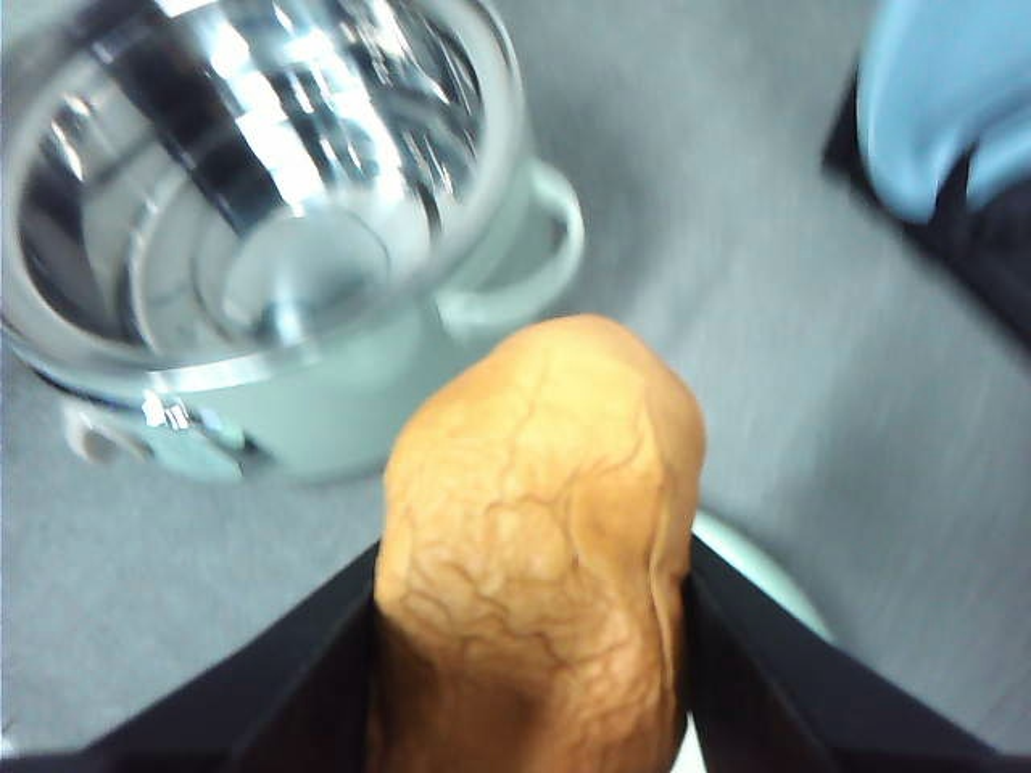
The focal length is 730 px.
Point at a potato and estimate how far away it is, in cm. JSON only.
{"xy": [538, 548], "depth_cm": 9.1}
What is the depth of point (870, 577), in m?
0.33
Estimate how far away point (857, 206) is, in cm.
40.7
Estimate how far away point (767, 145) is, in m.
0.43
